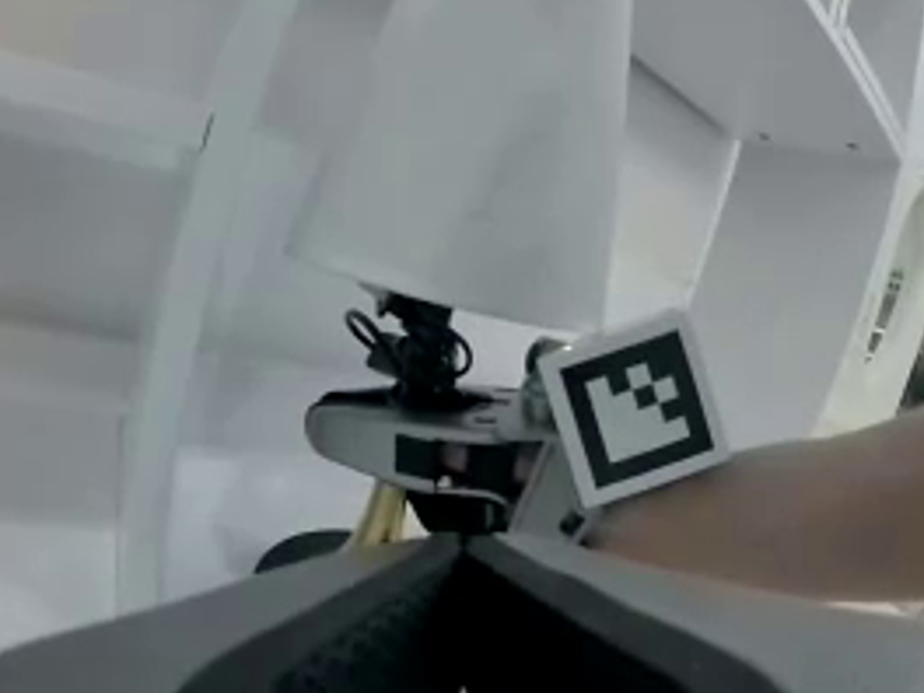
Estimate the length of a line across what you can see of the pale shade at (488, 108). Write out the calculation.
Actual size: about 10.8 cm
Opposite edges: (373, 80), (621, 142)
Apparent size = sqrt((621 - 373)^2 + (142 - 80)^2) = 256 px
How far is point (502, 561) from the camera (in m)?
0.093
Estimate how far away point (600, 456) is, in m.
0.198
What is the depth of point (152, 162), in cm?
36.4
